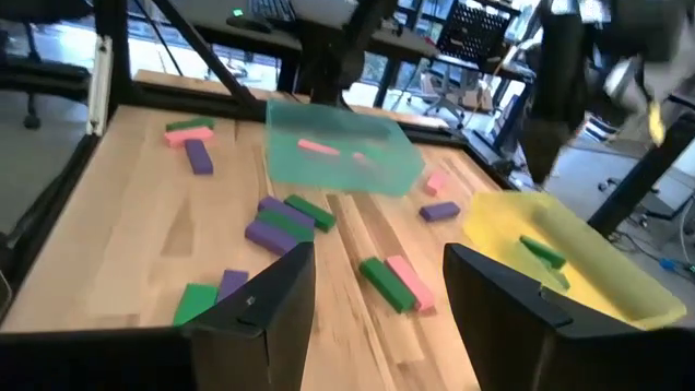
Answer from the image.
Prompt: how far is it the surface at 175,190 to the surface at 45,94
Tell me briefly.
Response: The distance separating the surface at 175,190 and the surface at 45,94 is roughly 0.318 m.

Prompt: From where this photo was taken, how far away is the surface at 658,153? Tell me briefly.
Response: The distance between the lens and the surface at 658,153 is 1.885 m.

Prompt: Please report the distance between the lens and the surface at 107,323. Tell me briefly.
Response: The surface at 107,323 is at a depth of 0.304 m.

Prompt: Can you tell how far the surface at 413,360 is from the camera? Tell me briefly.
Response: In camera coordinates, the surface at 413,360 has a depth of 0.352 m.

